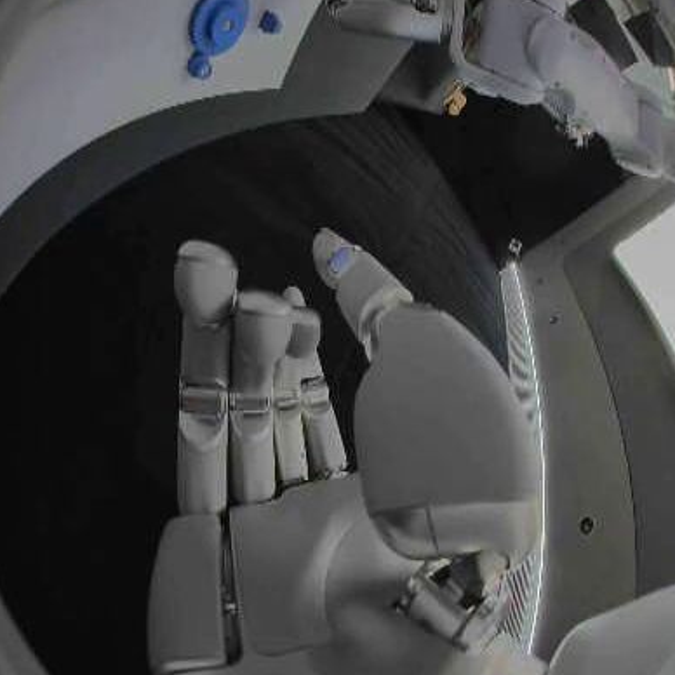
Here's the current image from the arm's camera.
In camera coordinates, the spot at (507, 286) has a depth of 2.28 m.
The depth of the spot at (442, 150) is 2.04 m.
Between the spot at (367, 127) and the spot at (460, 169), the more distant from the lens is the spot at (460, 169).
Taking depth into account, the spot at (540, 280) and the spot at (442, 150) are 1.53 m apart.
